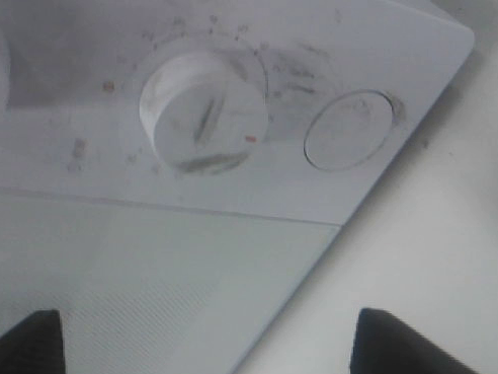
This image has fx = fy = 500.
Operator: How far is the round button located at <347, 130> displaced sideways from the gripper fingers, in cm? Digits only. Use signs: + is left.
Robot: -5.3
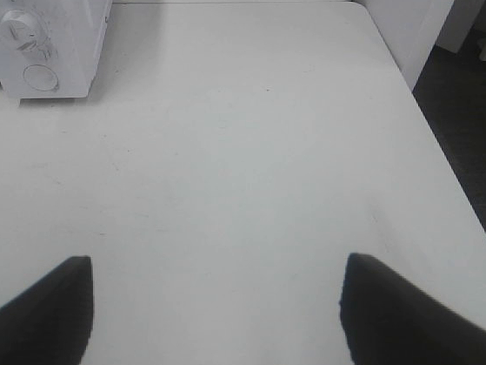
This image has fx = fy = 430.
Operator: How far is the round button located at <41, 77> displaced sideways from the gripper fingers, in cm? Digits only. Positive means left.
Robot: 18.8
